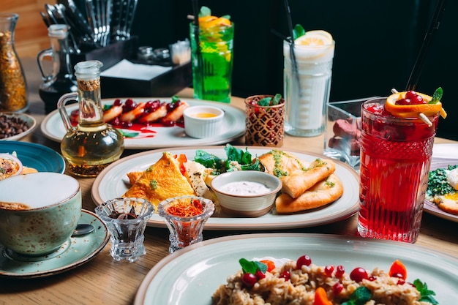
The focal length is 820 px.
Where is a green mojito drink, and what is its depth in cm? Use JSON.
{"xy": [212, 58], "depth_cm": 143.6}
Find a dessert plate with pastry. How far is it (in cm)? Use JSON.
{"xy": [199, 166], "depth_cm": 105.2}
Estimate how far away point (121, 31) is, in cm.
174.2
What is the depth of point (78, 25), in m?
1.605
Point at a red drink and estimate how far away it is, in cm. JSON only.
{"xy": [393, 173], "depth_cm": 90.5}
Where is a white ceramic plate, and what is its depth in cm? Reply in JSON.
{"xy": [267, 221], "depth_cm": 96.0}
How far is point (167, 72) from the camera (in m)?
1.490
